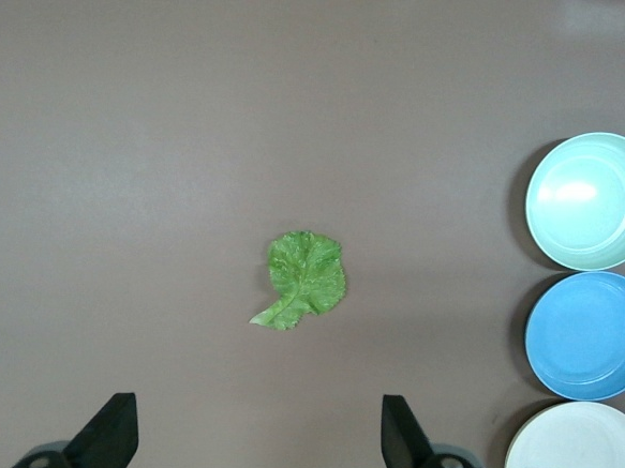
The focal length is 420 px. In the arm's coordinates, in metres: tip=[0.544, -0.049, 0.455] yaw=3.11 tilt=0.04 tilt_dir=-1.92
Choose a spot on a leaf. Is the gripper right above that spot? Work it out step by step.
Leaf: at (304, 259)
Spot straight below the gripper: (275, 287)
Error right in the picture ≈ 0.043 m
Error up in the picture ≈ 0.040 m
Picture right, in the arm's axes = (cos(yaw), sin(yaw)) = (cos(3.11), sin(3.11)) = (-1.000, 0.032)
Picture up, in the arm's axes = (-sin(yaw), cos(yaw)) = (-0.032, -1.000)
Move = error right × picture right + error up × picture up = 0.043 × (-1.000, 0.032) + 0.040 × (-0.032, -1.000) = (-0.044, -0.039) m
Goal = tip + move = (0.544, -0.049) + (-0.044, -0.039) = (0.500, -0.088) m
Length of the move = √((-0.044)² + (-0.039)²) = 0.059 m
Lined up (within 0.02 m)? 0.059 ≥ 0.02, so no
